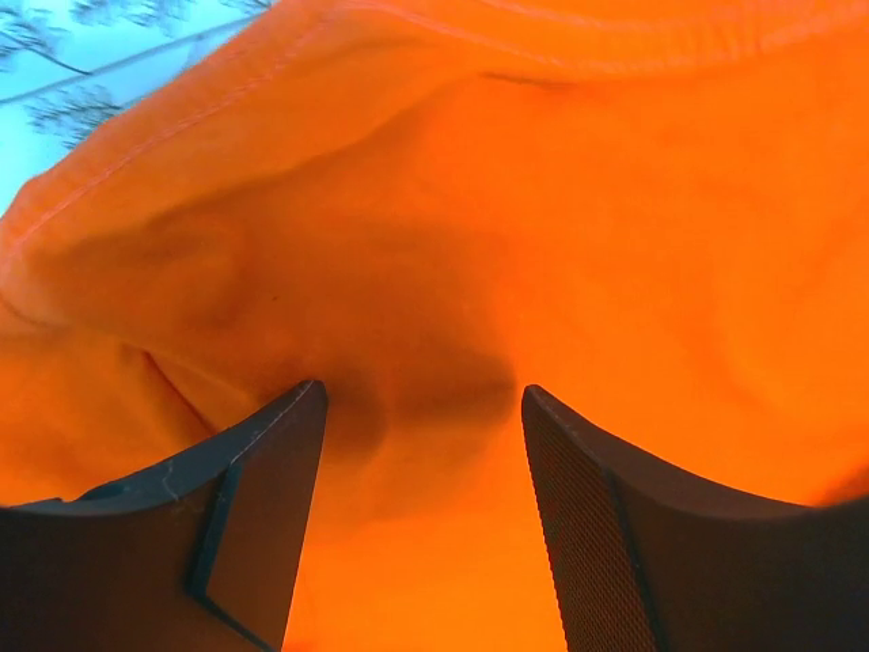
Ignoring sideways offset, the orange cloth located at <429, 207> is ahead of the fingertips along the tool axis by 2.8 centimeters.
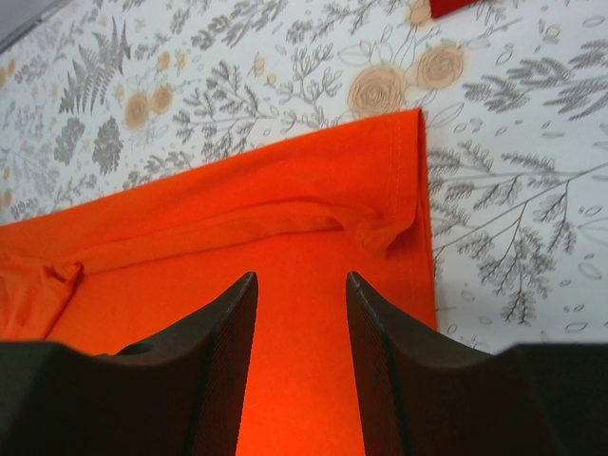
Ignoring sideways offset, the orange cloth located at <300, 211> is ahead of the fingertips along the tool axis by 8.7 centimeters.
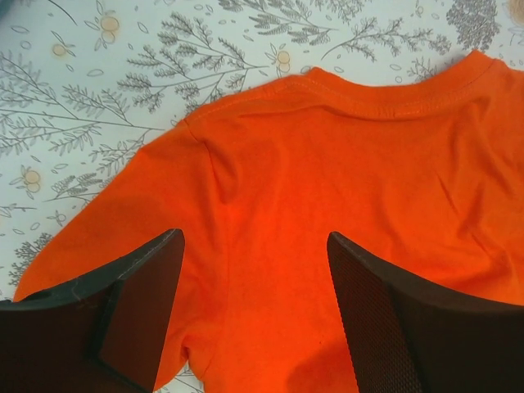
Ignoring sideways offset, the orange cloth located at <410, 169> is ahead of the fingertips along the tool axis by 12.7 centimeters.
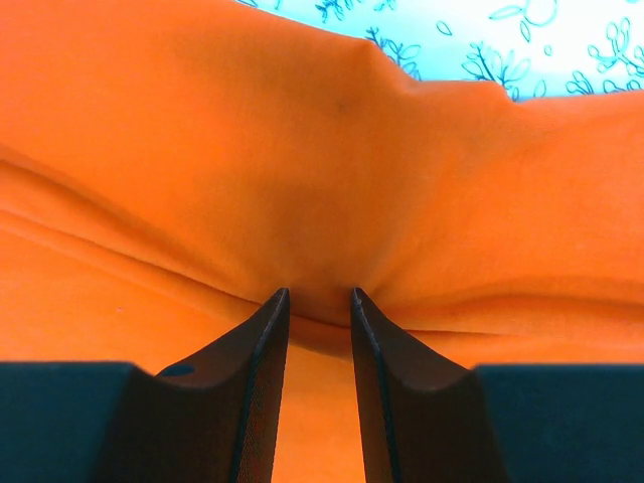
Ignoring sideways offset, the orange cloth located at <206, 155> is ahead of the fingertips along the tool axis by 3.4 centimeters.
